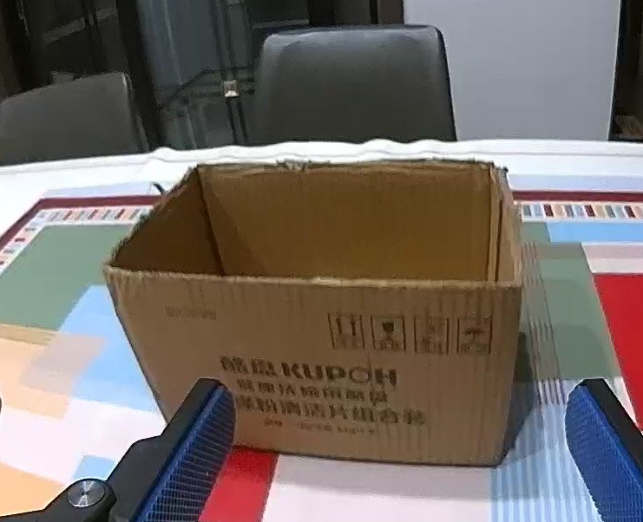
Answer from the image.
I'm trying to figure out if the open brown cardboard box at (331, 334) or the surface at (117, 402) is closer to the camera. Which?
Answer:
open brown cardboard box at (331, 334)
I'm trying to figure out if the surface at (318, 404) or the surface at (157, 48) is closer to the camera. Which?
Answer:
surface at (318, 404)
I'm trying to figure out if the surface at (614, 78) or the surface at (232, 83) is closer to the camera. Which?
Answer:
surface at (614, 78)
I'm trying to figure out if the surface at (115, 358) or the surface at (482, 107) is closer to the camera. Which?
Answer:
surface at (115, 358)
